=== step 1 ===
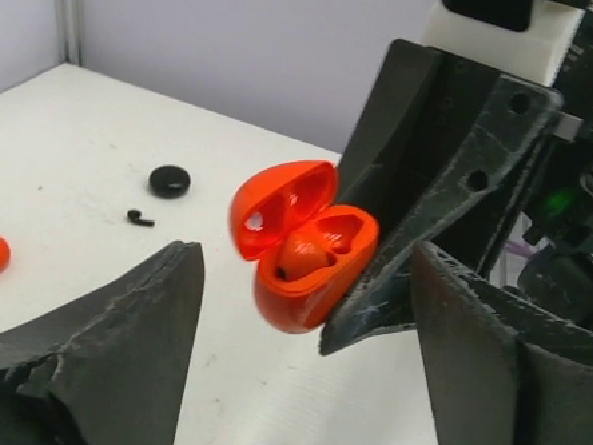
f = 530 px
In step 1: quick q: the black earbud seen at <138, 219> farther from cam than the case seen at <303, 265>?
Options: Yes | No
Yes
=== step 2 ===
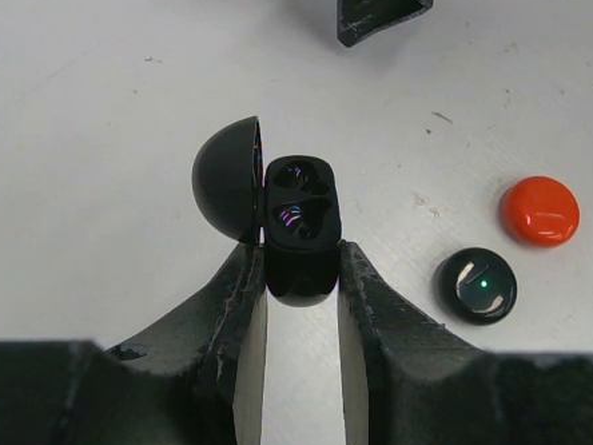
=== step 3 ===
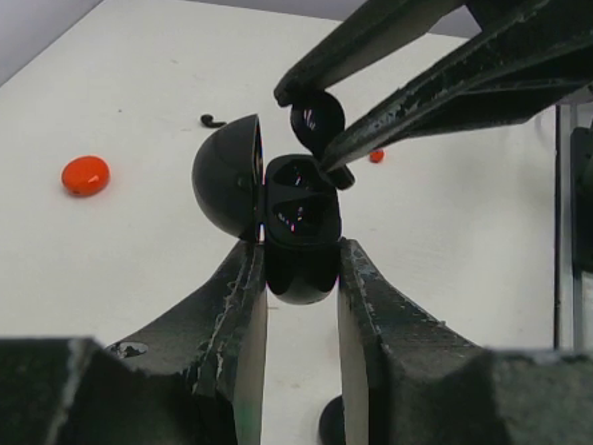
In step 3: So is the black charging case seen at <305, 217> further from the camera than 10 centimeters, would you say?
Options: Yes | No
Yes
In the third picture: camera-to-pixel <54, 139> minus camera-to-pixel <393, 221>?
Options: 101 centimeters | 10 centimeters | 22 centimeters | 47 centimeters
10 centimeters
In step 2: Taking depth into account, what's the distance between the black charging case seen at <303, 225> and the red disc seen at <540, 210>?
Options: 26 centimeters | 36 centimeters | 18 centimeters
26 centimeters
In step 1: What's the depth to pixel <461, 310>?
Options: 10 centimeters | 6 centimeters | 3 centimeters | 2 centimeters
10 centimeters
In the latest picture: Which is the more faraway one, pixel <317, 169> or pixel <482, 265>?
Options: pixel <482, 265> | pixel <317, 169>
pixel <482, 265>
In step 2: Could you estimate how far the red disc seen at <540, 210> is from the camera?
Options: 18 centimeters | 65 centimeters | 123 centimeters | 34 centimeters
34 centimeters
